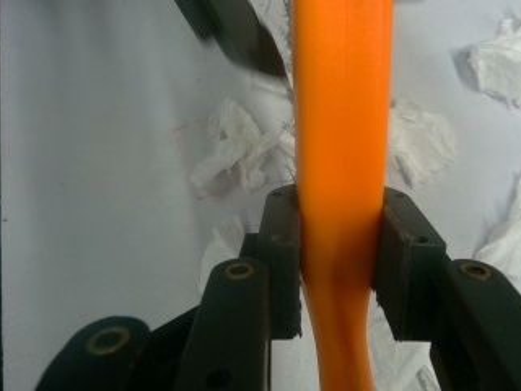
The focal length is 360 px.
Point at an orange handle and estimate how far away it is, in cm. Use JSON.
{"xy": [341, 26], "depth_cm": 7.4}
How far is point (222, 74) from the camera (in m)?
0.210
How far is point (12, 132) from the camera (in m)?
0.181
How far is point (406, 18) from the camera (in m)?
0.245
